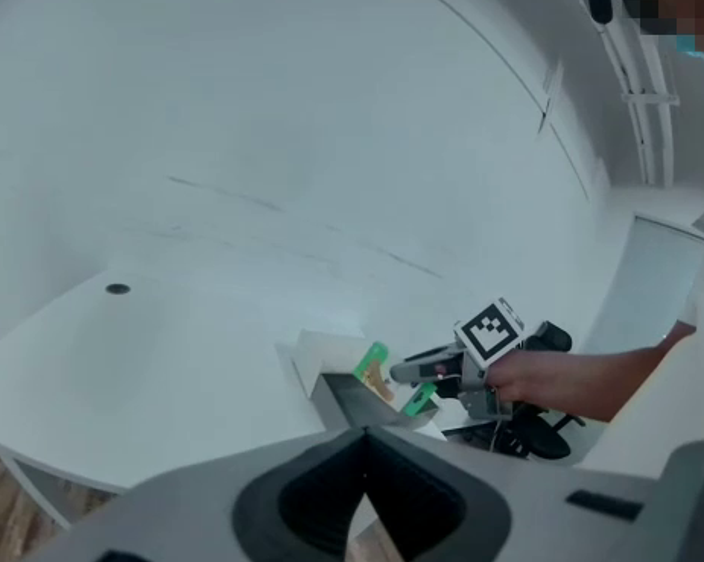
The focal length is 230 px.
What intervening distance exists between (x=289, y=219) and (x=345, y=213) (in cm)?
17.7

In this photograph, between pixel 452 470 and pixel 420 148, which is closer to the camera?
pixel 452 470

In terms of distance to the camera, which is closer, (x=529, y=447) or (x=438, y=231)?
(x=438, y=231)

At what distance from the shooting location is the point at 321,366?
15.67 inches

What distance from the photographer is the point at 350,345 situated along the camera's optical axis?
528 millimetres

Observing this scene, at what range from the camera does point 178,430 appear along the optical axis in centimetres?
22.7

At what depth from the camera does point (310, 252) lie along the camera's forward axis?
28.90 inches

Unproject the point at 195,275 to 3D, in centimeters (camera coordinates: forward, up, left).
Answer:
(62.6, 2.8, 47.0)

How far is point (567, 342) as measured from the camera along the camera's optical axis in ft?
4.293

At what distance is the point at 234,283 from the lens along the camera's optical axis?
0.674 metres

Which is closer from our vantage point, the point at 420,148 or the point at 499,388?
the point at 499,388

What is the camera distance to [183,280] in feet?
2.017

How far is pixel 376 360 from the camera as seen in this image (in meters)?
0.357

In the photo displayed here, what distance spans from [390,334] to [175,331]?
29.53 inches

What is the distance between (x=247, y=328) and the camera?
0.545 metres

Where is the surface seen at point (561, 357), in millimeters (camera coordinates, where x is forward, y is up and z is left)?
(229, -94, -284)

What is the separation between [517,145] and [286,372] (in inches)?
52.47

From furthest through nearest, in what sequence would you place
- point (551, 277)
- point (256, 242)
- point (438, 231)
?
point (551, 277) → point (438, 231) → point (256, 242)

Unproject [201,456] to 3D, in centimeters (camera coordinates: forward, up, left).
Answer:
(20.8, -21.2, 19.5)

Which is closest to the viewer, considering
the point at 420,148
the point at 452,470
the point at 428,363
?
the point at 452,470

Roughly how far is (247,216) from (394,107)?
593 millimetres

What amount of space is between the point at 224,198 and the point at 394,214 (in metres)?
0.540

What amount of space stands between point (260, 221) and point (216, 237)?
137 millimetres
